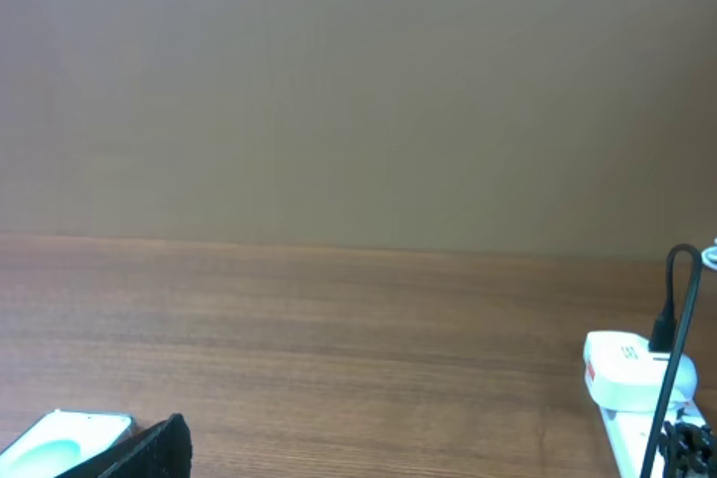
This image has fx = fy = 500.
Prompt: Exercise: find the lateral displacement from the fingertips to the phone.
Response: 24.4 cm left

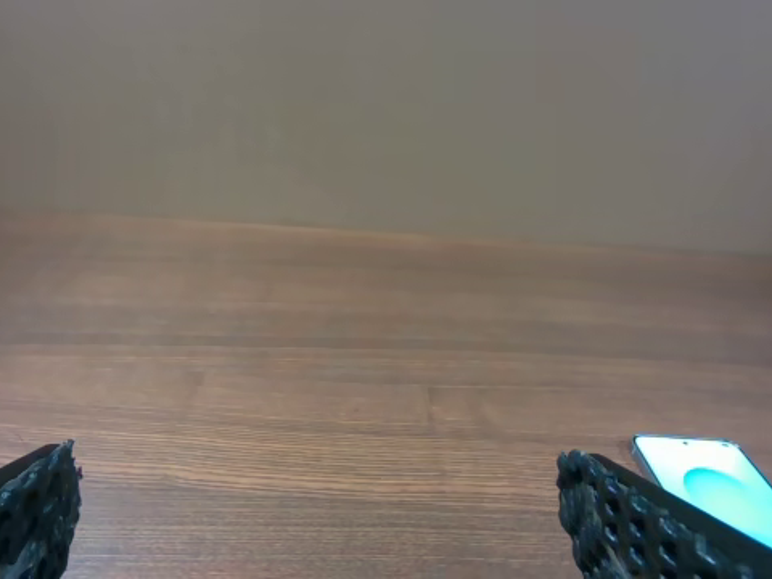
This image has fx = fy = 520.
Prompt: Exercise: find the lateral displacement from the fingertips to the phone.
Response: 23.3 cm right

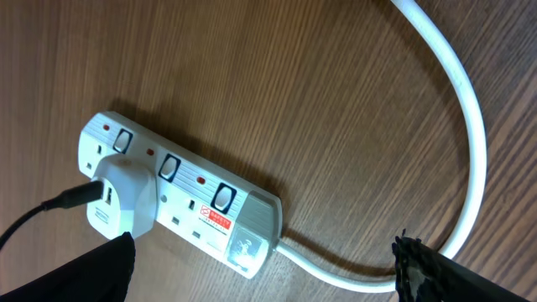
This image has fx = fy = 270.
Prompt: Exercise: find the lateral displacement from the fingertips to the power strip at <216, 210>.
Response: 3.8 cm left

